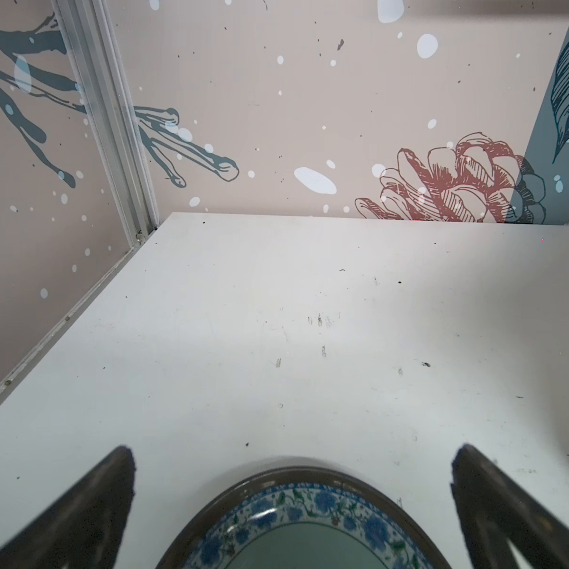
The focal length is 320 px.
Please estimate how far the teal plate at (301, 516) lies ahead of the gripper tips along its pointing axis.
1.6 in

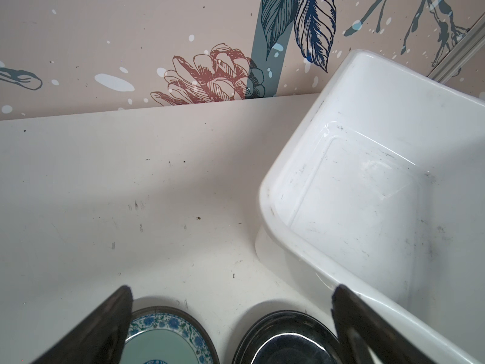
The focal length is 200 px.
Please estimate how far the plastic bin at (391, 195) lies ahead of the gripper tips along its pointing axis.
10.8 in

